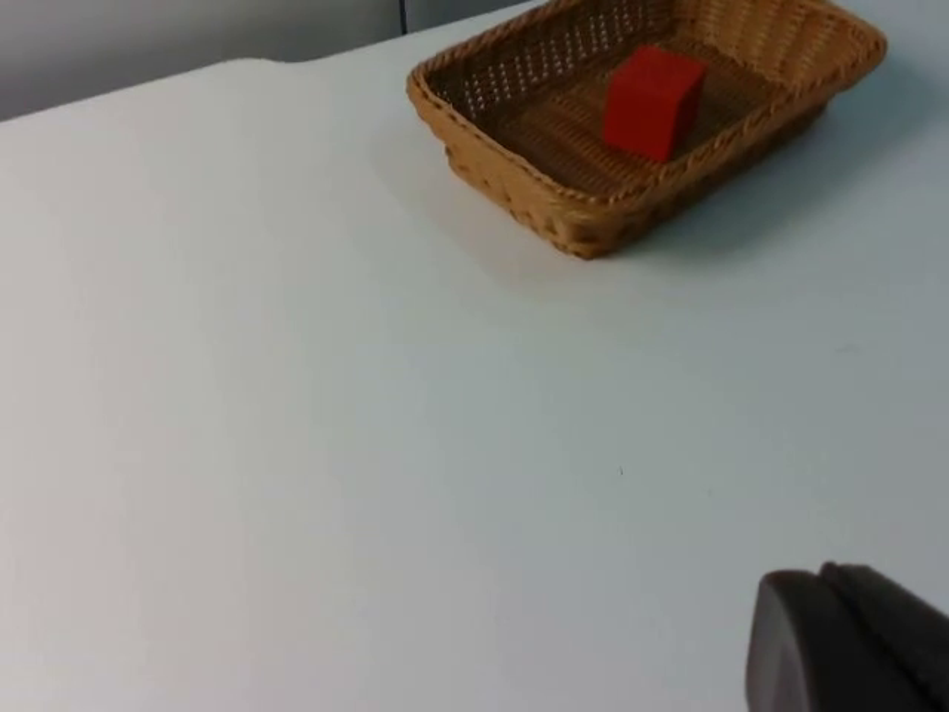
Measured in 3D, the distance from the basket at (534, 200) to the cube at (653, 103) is 0.117 metres.
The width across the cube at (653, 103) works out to 0.066 metres.
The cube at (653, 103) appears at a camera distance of 0.592 metres.
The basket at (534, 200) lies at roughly 0.544 metres from the camera.
